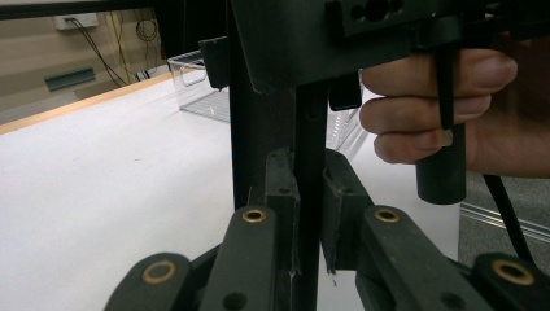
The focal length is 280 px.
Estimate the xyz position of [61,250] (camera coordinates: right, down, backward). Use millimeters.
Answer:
(-156, 69, -204)

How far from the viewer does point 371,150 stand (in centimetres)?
32.6

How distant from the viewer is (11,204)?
24.6 centimetres

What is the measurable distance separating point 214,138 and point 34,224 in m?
0.188

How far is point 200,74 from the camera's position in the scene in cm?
37.1

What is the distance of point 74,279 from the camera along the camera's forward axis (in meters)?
0.184

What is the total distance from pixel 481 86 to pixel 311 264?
0.100m

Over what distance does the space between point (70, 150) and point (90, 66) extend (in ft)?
4.321

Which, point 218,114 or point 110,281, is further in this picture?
point 218,114

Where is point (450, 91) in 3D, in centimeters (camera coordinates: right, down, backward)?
(7.3, -2.7, -11.7)

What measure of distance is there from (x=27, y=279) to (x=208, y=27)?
133.3cm

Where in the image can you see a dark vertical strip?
(308, 169)

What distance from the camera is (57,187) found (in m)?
0.266

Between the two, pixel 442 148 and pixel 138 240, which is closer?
pixel 442 148

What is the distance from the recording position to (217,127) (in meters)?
0.372

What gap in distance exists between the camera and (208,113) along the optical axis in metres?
0.397

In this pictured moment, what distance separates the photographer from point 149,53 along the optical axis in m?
1.620

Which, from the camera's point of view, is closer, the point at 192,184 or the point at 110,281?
the point at 110,281
